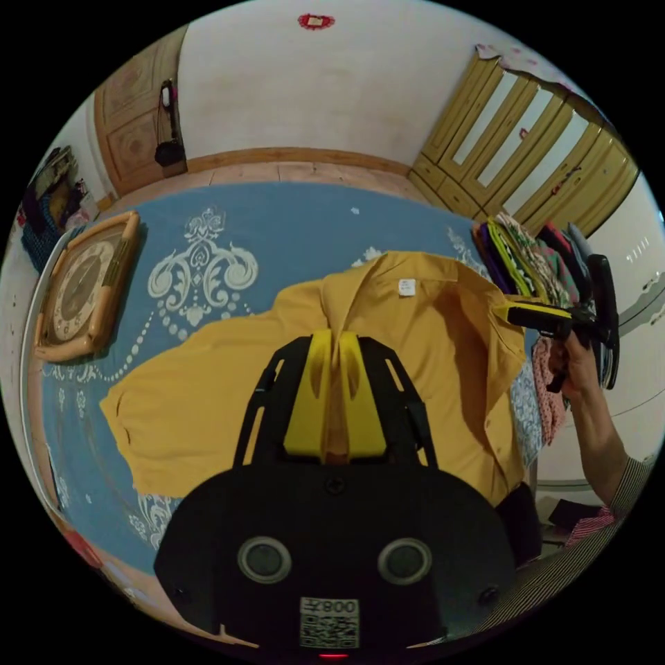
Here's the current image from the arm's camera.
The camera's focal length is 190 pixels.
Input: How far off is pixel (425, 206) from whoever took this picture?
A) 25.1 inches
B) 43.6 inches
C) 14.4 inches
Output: A
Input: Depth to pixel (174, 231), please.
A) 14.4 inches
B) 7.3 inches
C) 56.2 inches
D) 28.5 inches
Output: A
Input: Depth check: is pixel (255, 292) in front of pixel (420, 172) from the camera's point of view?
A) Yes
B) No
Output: A
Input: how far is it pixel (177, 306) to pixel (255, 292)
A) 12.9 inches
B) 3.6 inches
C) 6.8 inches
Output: C
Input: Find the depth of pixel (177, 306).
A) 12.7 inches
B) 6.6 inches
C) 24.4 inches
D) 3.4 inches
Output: A
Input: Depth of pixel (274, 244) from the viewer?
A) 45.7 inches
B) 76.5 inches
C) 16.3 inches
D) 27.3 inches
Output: C
